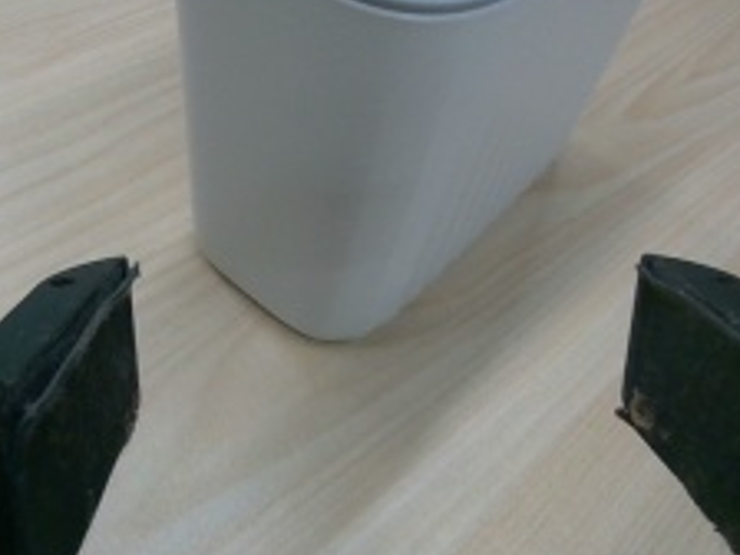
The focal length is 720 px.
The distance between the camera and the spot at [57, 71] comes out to 26 cm.
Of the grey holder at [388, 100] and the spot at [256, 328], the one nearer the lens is the grey holder at [388, 100].
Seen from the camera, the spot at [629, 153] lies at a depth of 29 cm.
